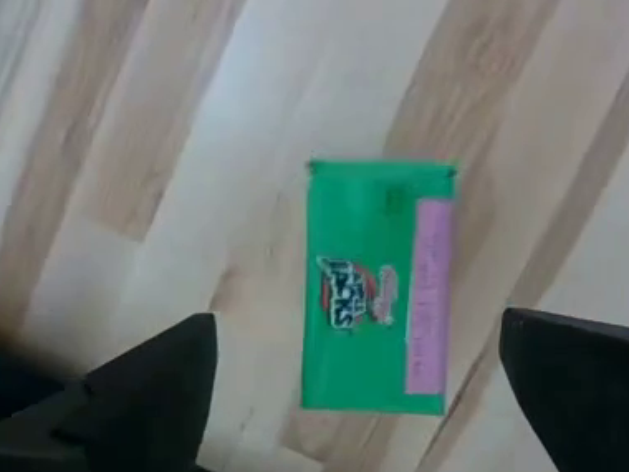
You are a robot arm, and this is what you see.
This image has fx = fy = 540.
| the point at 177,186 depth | 271 millimetres |
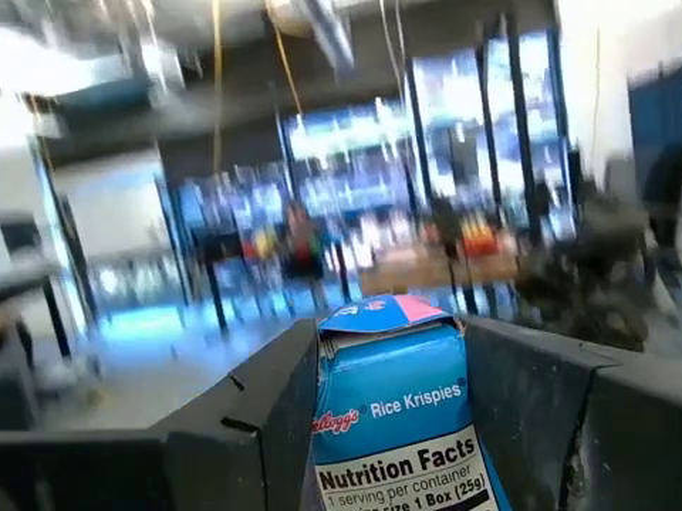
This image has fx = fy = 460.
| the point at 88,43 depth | 3114 millimetres |
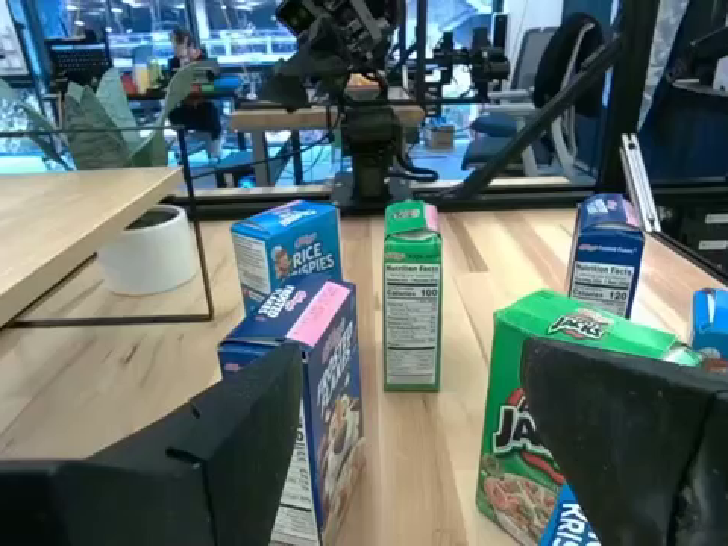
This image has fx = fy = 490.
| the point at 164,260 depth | 530 millimetres |
